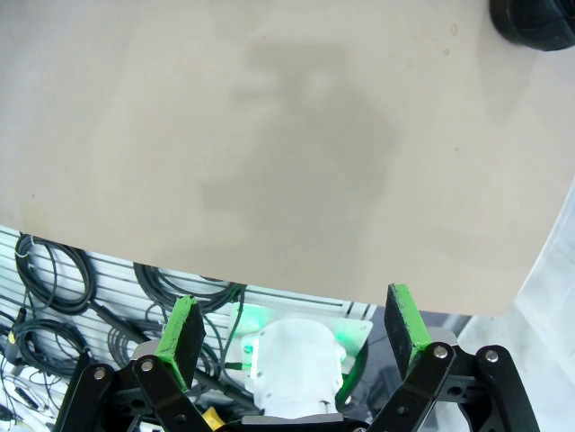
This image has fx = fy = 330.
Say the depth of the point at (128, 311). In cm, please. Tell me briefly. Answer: Seen from the camera, the point at (128, 311) lies at a depth of 52.7 centimetres.
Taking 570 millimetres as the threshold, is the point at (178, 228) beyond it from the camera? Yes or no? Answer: No.
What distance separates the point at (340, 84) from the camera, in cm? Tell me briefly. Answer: The estimated depth of the point at (340, 84) from the camera is 24.0 centimetres.
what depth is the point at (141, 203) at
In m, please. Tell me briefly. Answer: The point at (141, 203) lies at roughly 0.281 metres from the camera.
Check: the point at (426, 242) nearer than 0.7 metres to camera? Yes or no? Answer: Yes.
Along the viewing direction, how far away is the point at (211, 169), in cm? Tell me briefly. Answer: The point at (211, 169) lies at roughly 27.0 centimetres from the camera.
